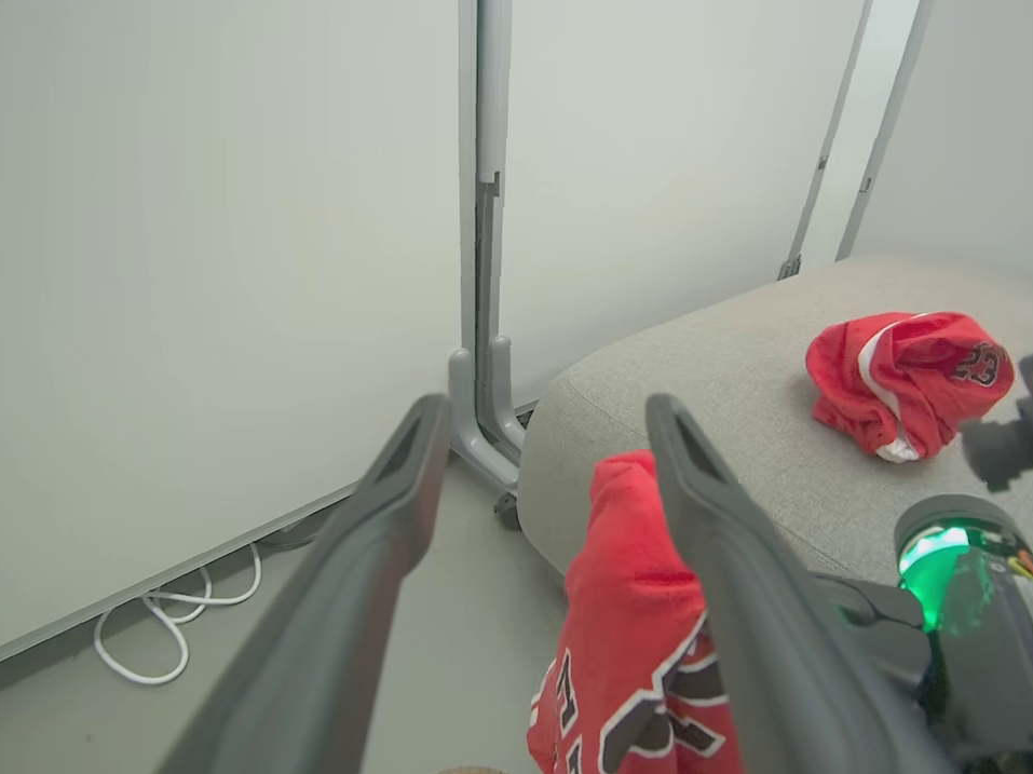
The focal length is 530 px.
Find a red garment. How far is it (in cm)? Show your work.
Location: (913, 374)
Endpoints: (902, 313), (922, 458)
Size in the image = sqrt((922 - 902)**2 + (458 - 313)**2) = 146 px
Physical size ~ 11.6 cm
Distance from the camera = focal length * physical size / size in the image = 530 * 11.6 / 146 = 42.1 cm
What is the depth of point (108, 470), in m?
0.538
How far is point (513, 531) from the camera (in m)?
0.828
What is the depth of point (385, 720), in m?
0.557
